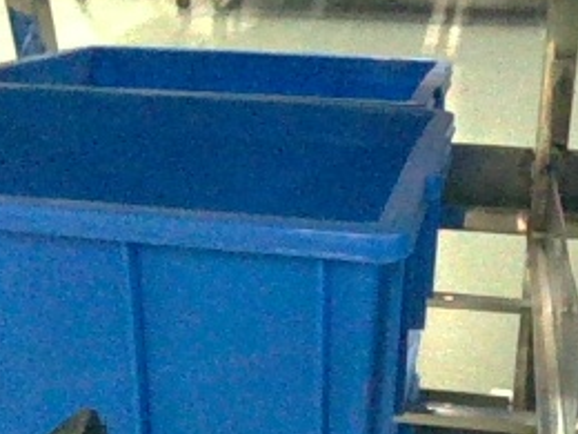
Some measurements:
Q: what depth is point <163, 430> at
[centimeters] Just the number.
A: 52.1
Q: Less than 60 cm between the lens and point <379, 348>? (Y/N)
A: Y
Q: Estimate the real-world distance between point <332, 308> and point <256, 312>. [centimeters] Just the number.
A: 4.0
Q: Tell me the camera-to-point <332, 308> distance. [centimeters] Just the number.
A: 46.8
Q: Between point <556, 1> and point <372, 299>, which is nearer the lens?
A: point <372, 299>
